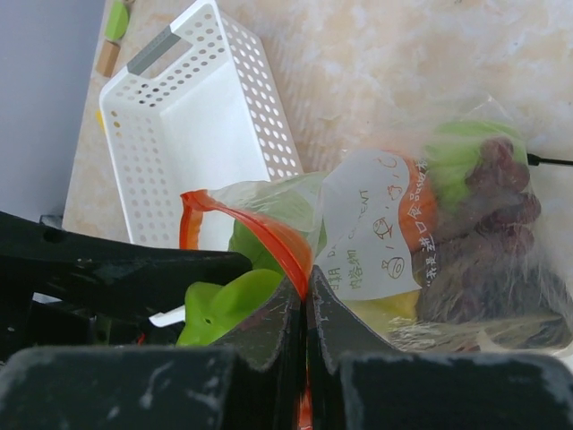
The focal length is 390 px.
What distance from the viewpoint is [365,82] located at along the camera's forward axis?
382mm

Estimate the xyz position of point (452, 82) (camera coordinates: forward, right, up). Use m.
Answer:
(0.334, 0.148, 0.118)

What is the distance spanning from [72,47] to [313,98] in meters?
0.485

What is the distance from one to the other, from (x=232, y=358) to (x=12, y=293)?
0.546 feet

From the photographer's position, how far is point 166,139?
0.548 m

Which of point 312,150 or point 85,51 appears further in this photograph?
point 85,51

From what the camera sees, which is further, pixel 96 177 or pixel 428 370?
pixel 96 177

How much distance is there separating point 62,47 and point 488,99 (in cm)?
66.2

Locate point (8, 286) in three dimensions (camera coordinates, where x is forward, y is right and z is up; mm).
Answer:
(162, -111, -28)

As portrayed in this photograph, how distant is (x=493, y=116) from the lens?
0.315 m

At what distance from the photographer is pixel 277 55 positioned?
44.3cm

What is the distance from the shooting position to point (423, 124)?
0.349 metres

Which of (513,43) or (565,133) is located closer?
(565,133)

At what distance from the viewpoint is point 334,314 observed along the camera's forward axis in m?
0.093

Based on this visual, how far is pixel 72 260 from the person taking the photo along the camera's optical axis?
15.7 cm

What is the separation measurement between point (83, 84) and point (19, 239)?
25.52 inches

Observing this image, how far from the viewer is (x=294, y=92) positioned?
1.412 feet
